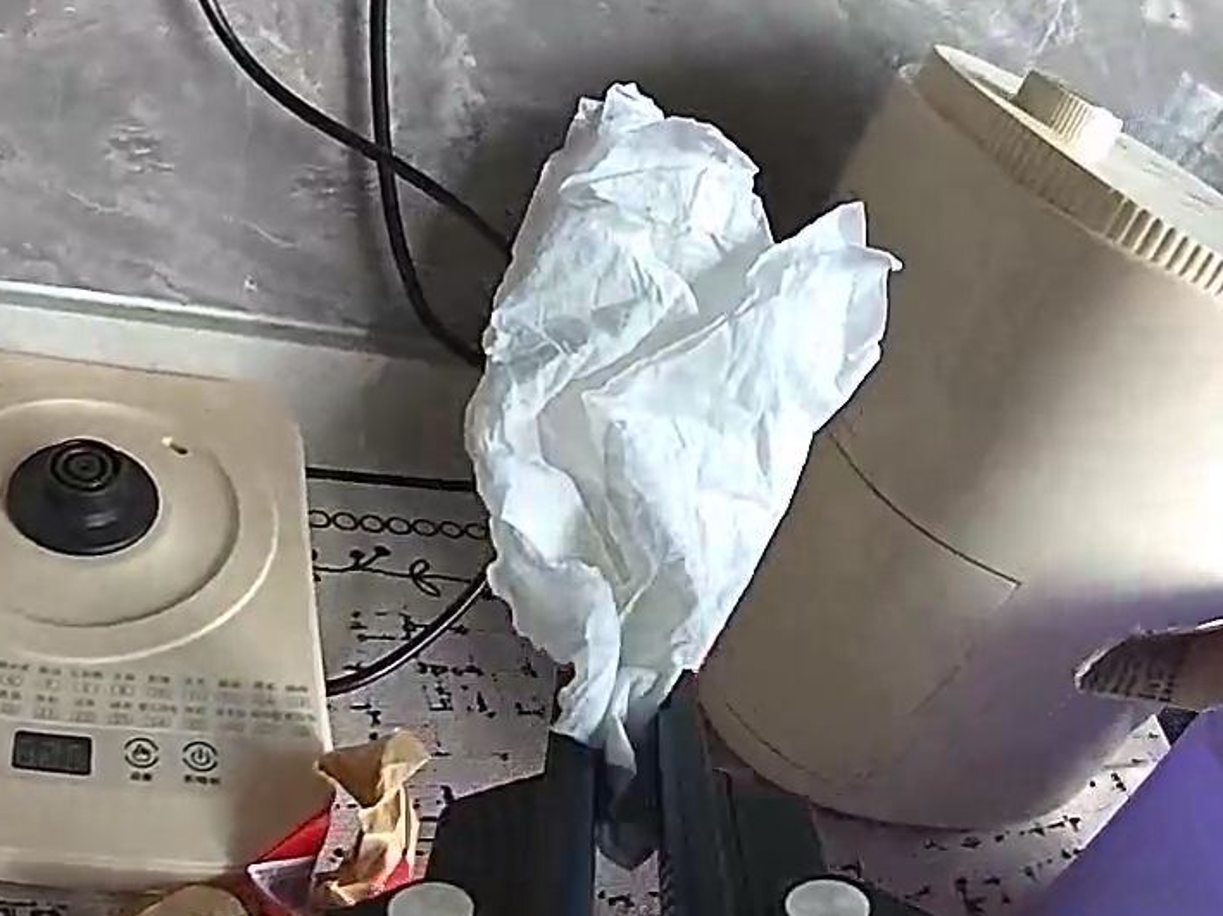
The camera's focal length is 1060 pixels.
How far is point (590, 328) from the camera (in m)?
0.126
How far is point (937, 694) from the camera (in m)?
0.346
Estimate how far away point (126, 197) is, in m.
0.380
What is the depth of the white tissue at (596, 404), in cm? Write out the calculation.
Real size ~ 4.3 cm
Edges: (485, 341), (783, 511)
Size in the image = sqrt((783 - 485)**2 + (511 - 341)**2) = 343 px
Distance = focal length * real size / size in the image = 1060 * 4.3 / 343 = 13.3 cm
